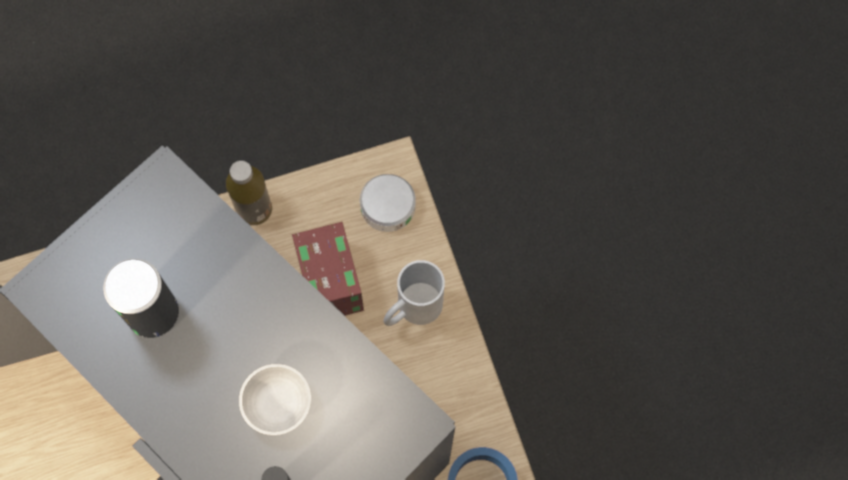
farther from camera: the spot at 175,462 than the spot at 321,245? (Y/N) N
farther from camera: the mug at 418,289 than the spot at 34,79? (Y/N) N
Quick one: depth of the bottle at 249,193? The depth at the bottle at 249,193 is 1.76 m.
